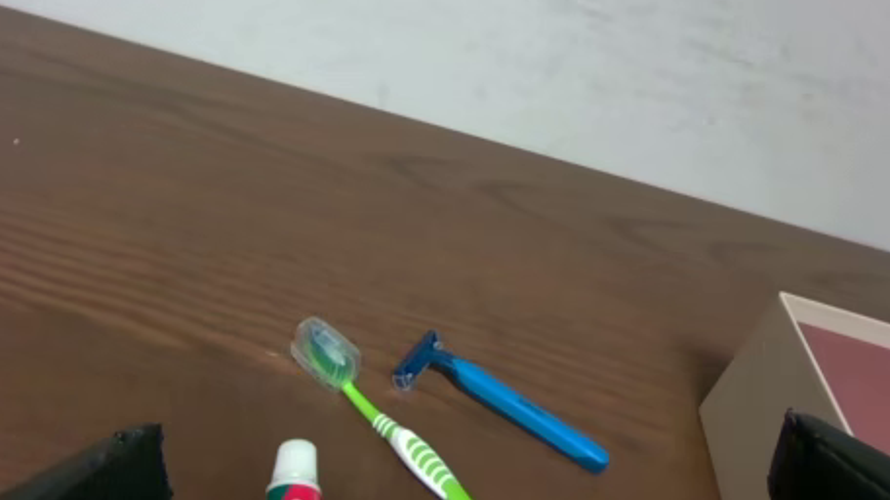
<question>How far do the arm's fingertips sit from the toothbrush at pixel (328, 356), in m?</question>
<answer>0.229 metres.</answer>
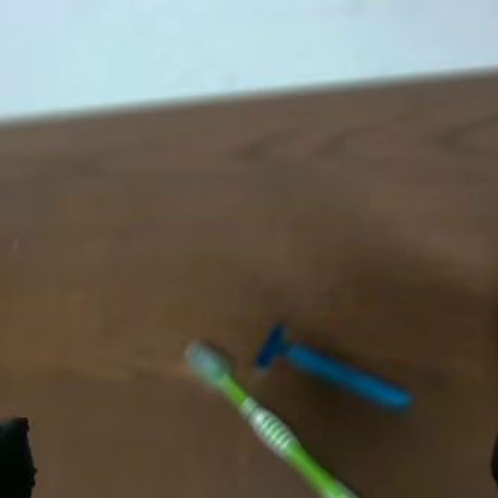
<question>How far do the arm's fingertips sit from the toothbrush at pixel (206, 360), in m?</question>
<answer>0.294 metres.</answer>
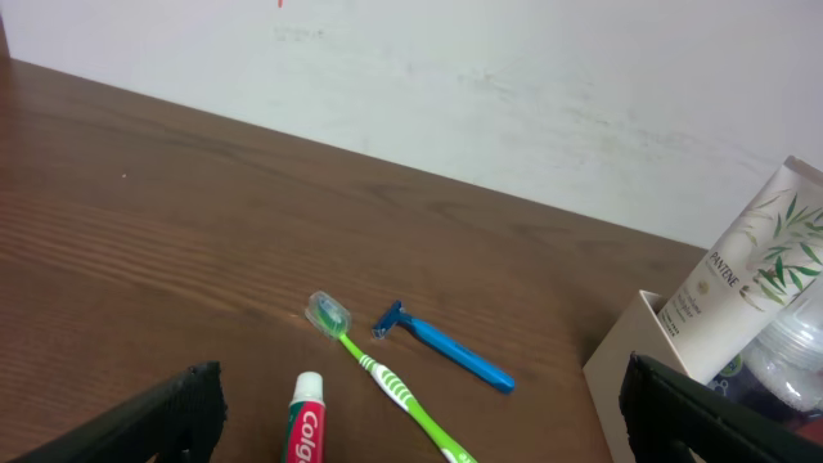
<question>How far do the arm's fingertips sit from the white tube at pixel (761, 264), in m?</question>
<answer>0.250 metres.</answer>
